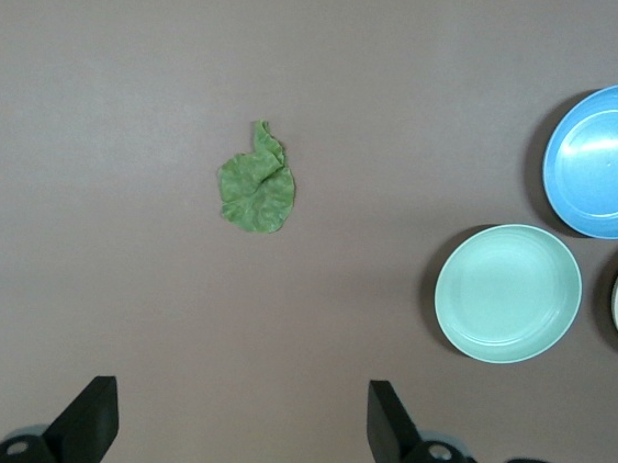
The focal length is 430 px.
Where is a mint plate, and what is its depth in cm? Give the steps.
Pixel: (508, 293)
Endpoints: (454, 347), (560, 241)
Size in pixels = sqrt((560 - 454)^2 + (347 - 241)^2) = 150 px
Physical size ≈ 20.2 cm
Depth = focal length * physical size / size in pixels = 430 * 20.2 / 150 = 57.9 cm
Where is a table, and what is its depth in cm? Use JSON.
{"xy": [243, 429], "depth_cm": 65.2}
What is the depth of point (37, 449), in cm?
10.5
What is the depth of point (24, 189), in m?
0.598
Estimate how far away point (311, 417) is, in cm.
64.5
